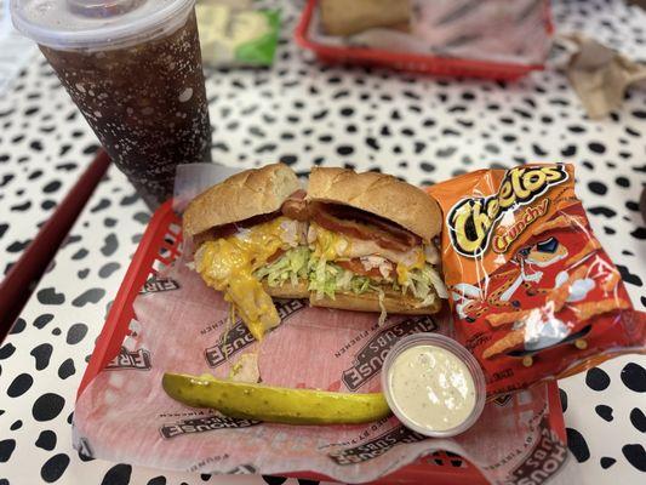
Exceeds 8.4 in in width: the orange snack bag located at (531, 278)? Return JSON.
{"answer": false}
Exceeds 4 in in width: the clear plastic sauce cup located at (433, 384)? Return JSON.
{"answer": false}
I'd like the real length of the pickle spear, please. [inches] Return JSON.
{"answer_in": 5.0}
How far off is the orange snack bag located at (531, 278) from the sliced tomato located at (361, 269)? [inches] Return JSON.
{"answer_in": 4.1}
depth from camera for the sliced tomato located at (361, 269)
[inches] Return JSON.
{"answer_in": 15.5}
